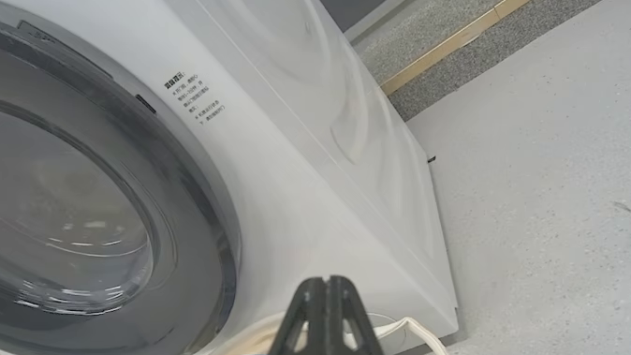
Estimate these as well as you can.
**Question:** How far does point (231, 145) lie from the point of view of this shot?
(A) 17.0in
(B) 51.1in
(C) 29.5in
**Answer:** (A)

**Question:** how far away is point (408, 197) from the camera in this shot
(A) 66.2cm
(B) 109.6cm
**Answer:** (A)

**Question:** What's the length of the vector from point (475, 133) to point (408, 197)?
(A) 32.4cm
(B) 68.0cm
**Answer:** (A)

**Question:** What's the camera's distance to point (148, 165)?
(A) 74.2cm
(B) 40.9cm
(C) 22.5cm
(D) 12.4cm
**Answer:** (B)

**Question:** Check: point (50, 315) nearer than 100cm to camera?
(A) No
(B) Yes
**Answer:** (B)

